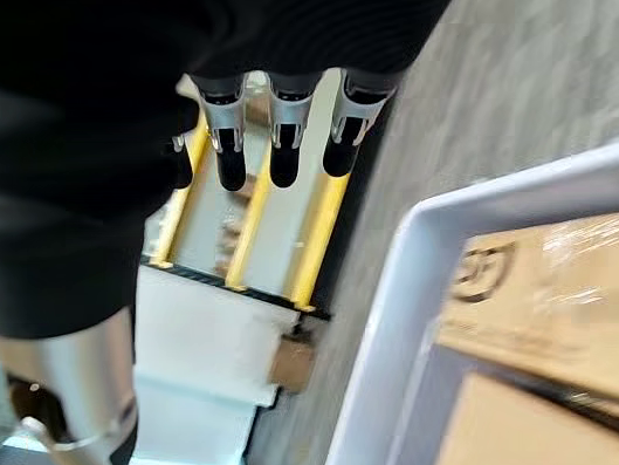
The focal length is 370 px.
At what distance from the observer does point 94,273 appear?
2.29 inches

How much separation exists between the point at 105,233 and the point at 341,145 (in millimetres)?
117

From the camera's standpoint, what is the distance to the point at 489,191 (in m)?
0.34

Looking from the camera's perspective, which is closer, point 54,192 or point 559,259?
point 54,192

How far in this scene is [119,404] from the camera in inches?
2.95

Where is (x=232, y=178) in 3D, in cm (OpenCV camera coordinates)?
(-3.9, -2.7, 18.3)

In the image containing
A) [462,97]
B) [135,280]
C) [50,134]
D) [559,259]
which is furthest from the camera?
[462,97]

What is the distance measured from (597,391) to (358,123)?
24.1 centimetres

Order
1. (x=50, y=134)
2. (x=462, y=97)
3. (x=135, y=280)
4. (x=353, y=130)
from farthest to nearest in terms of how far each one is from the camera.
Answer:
(x=462, y=97) > (x=353, y=130) > (x=135, y=280) > (x=50, y=134)

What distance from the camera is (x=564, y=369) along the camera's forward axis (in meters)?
0.25

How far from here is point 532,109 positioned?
3.021 feet

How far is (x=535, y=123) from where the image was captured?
0.90m

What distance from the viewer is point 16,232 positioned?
48 mm

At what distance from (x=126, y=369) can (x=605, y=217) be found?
299mm

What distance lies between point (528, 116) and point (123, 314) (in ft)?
3.46

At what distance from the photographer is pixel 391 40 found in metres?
0.08

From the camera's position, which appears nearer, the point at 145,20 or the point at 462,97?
the point at 145,20

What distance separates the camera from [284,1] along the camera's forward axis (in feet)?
0.21

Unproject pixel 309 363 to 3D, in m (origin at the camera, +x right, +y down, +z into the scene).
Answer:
(-0.002, 0.533, 1.487)

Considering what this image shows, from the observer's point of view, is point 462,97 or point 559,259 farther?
point 462,97

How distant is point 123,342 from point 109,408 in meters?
0.02

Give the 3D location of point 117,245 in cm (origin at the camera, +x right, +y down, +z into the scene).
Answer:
(-3.2, 0.2, 5.9)
